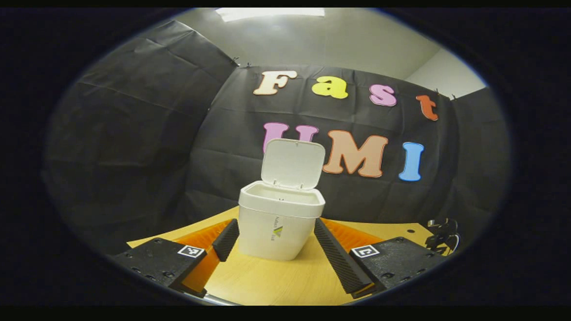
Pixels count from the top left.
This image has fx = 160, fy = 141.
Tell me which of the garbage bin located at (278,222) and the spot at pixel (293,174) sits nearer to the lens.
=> The garbage bin located at (278,222).
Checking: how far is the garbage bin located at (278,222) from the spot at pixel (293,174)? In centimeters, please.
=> About 20.4 centimeters.
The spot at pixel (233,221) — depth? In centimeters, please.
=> About 13.6 centimeters.
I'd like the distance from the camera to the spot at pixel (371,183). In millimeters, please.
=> About 750 millimeters.
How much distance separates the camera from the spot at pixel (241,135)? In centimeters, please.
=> About 90.2 centimeters.
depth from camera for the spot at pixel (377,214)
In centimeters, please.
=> About 73.2 centimeters.
